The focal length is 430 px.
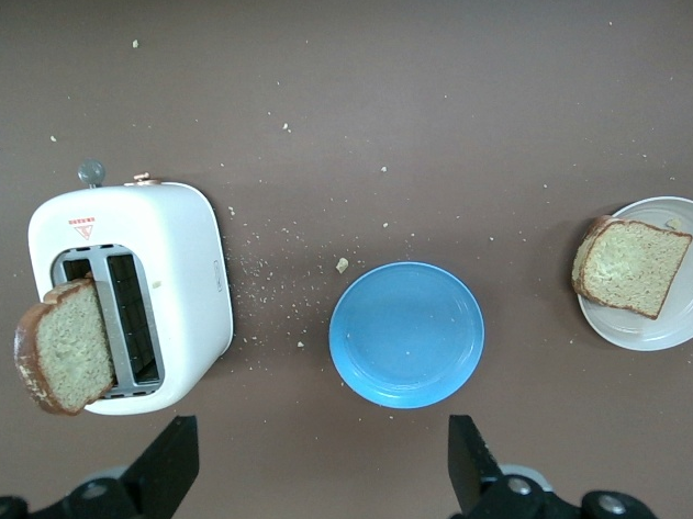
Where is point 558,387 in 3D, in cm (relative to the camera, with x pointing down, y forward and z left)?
(17.7, 57.5, -29.1)

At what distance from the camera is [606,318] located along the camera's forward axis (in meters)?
0.549

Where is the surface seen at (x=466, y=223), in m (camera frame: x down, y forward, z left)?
(-0.046, 0.538, -0.152)

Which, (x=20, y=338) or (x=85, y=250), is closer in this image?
(x=20, y=338)

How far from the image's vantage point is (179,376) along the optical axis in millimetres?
411

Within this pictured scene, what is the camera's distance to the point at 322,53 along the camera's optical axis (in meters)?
0.505

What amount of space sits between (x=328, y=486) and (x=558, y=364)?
0.367m

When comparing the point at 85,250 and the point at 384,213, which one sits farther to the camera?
the point at 384,213

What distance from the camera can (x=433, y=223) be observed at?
21.21 inches

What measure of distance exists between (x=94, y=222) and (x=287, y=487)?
0.453 metres

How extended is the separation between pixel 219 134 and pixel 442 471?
0.549 meters

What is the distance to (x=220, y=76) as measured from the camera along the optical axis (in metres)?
0.512

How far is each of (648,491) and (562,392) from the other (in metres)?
0.205

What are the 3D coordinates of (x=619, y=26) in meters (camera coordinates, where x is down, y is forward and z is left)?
(-0.273, 0.494, -0.321)

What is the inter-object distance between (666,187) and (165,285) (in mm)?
595

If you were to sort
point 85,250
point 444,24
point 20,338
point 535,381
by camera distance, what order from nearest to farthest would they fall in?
point 20,338
point 85,250
point 444,24
point 535,381

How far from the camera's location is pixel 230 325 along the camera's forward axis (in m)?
0.542

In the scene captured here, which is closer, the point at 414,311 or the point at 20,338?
the point at 20,338

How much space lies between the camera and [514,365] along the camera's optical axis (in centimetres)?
57.1

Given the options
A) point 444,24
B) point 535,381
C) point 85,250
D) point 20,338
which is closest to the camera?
point 20,338

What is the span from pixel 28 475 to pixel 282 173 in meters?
0.574

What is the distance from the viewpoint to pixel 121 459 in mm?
608

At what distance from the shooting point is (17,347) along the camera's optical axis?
0.333 meters
